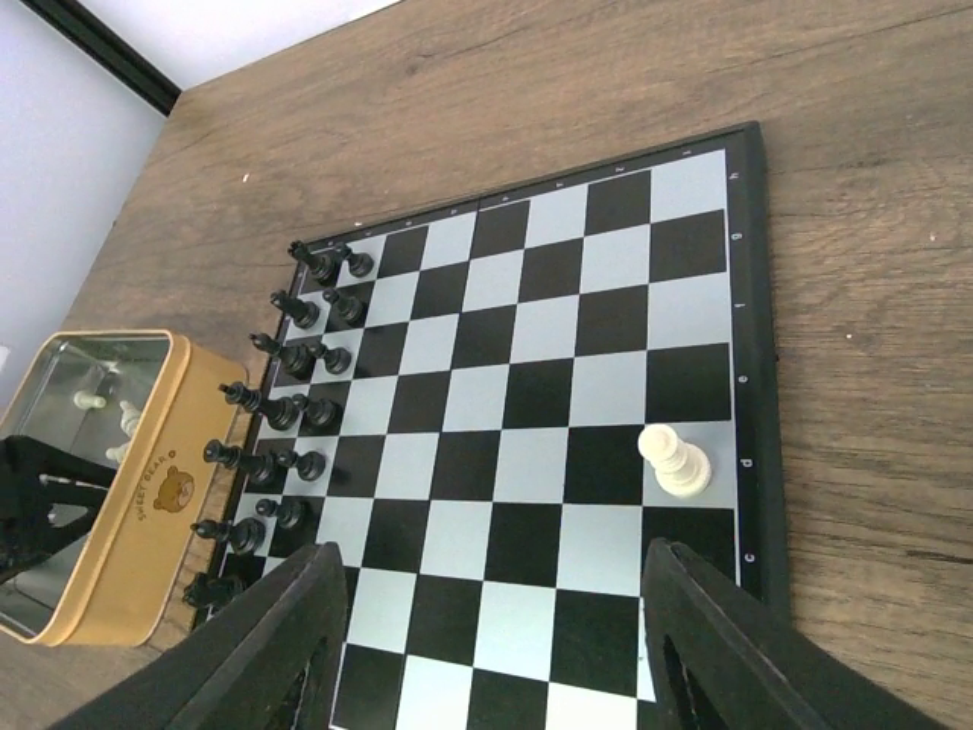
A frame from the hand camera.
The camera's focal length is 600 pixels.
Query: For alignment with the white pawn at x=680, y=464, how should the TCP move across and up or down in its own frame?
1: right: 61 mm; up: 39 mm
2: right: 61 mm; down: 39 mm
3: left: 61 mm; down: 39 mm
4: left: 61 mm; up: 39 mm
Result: 2
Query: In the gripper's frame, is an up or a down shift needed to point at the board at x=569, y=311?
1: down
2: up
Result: 1
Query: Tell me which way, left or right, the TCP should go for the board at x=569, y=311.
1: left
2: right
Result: 2
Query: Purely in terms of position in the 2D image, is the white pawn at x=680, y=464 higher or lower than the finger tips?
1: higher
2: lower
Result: 1
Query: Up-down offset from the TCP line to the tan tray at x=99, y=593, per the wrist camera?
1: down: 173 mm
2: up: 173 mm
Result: 1
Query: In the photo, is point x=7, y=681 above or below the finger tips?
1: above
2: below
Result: 2
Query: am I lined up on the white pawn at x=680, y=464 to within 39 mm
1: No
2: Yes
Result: 1
